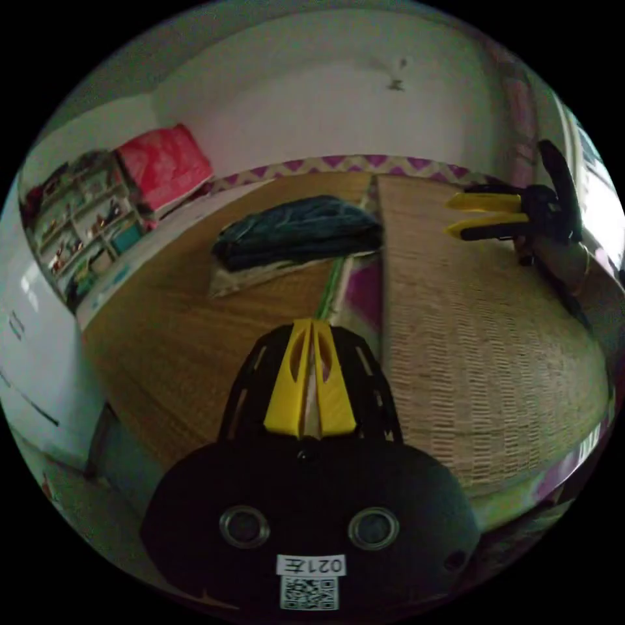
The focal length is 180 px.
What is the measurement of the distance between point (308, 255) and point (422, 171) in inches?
73.28

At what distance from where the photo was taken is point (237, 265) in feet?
1.467

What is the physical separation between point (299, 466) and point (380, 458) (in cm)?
2.5

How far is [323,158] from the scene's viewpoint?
1.465 meters

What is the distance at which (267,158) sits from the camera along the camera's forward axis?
1.514 metres

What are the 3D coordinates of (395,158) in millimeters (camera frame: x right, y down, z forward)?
(764, -1552, 1310)

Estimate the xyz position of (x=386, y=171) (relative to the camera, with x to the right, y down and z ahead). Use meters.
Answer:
(0.686, -1.448, 1.424)

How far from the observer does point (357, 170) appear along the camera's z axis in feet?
4.876

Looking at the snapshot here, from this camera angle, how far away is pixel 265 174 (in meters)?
1.640

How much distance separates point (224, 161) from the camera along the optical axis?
1.541 meters

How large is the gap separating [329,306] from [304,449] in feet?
1.044

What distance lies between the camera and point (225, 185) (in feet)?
5.719

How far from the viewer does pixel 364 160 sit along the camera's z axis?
1.403m

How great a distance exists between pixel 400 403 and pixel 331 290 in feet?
0.834

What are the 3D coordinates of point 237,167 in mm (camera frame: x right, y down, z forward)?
(-923, -1722, 1592)

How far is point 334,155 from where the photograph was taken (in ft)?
4.673
